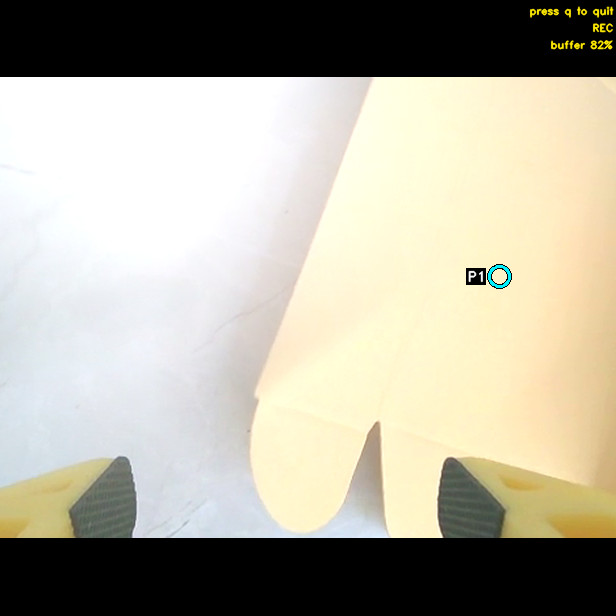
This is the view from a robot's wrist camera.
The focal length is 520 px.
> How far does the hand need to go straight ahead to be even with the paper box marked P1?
About 98 millimeters.
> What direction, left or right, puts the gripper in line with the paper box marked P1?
That's right.
